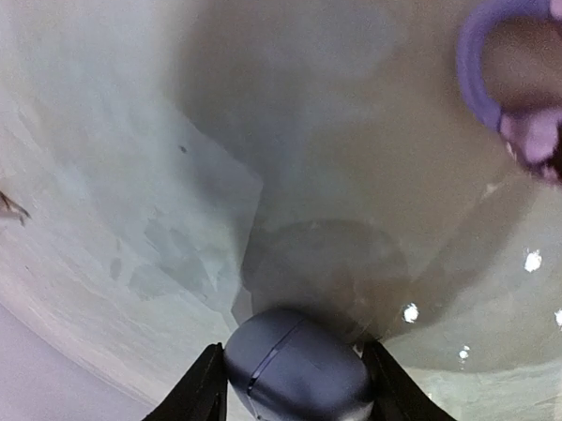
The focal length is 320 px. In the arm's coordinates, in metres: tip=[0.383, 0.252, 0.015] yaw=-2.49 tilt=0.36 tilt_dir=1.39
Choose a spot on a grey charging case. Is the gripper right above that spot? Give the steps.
Grey charging case: at (295, 361)
Going straight down, the gripper lands at: (301, 334)
Gap right in the image: about 0.002 m
Gap up in the image: about 0.020 m, ignoring height (the point only appears below the landing spot because of the viewpoint)
Image right, in the arm's axes = (cos(yaw), sin(yaw)) = (cos(-2.49), sin(-2.49)) = (-0.795, -0.606)
Image up, in the arm's axes = (-sin(yaw), cos(yaw)) = (0.606, -0.795)
Move = gap right * image right + gap up * image up = 0.002 * (-0.795, -0.606) + 0.020 * (0.606, -0.795) = (0.011, -0.017) m
Target = tip + move = (0.383, 0.252) + (0.011, -0.017) = (0.394, 0.235) m
Length of the move = sqrt(0.011^2 + (-0.017)^2) = 0.02025 m
Lined up (within 0.02 m)? 0.02025 >= 0.02, so no
